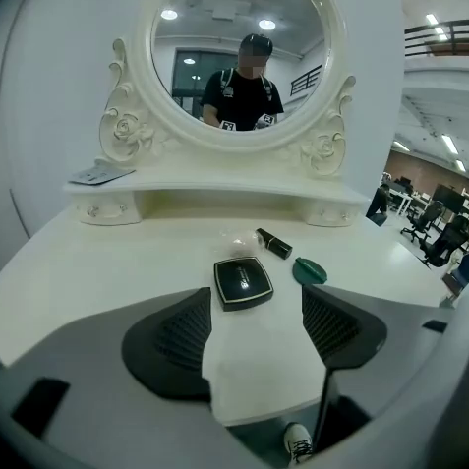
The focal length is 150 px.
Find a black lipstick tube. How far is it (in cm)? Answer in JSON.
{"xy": [275, 244], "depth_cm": 25.0}
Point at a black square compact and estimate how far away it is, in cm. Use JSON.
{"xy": [241, 283], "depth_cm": 16.9}
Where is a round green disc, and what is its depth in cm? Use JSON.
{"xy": [311, 271], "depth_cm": 21.0}
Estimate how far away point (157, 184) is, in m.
0.231
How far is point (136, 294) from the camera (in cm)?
14.4
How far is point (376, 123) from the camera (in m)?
0.381
